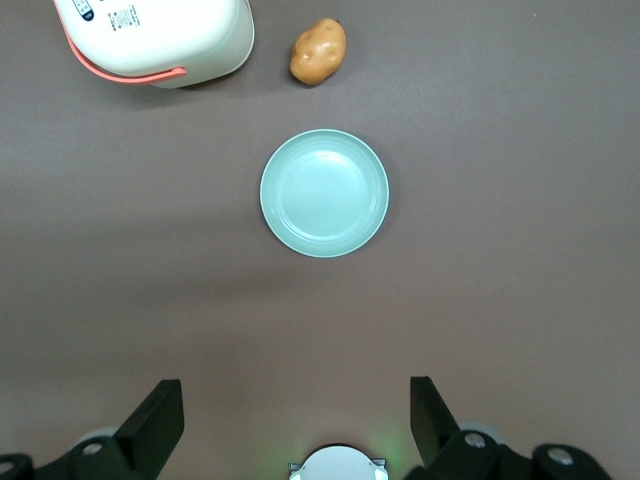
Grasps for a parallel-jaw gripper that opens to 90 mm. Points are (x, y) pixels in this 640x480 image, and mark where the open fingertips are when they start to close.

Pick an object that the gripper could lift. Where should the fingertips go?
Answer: [[300, 27], [334, 81]]

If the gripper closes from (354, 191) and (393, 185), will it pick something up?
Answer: Yes

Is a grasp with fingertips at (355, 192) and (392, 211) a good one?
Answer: Yes

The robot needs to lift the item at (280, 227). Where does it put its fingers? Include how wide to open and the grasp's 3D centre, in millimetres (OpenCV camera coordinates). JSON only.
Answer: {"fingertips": [[258, 193], [314, 194]], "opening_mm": 90, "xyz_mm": [-62, -76, 621]}

